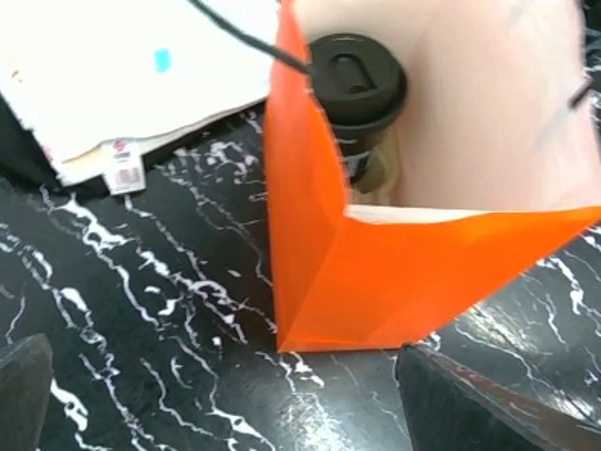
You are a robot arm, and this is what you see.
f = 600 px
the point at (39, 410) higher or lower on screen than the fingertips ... Lower
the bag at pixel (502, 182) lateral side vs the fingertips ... Right
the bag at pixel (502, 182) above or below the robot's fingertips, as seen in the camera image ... Above
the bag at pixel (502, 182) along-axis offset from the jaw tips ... 17.3 cm
